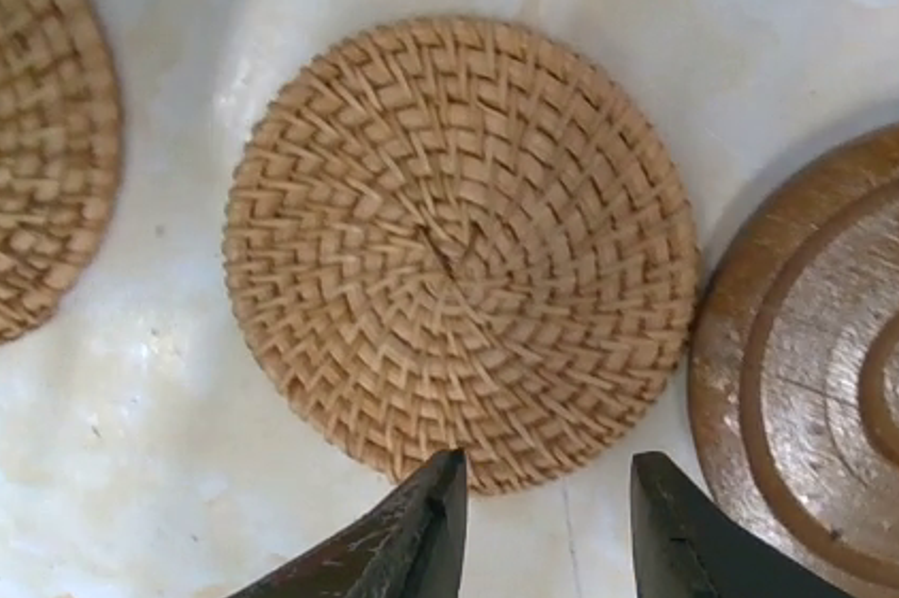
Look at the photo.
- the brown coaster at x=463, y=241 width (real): 0.10 m.
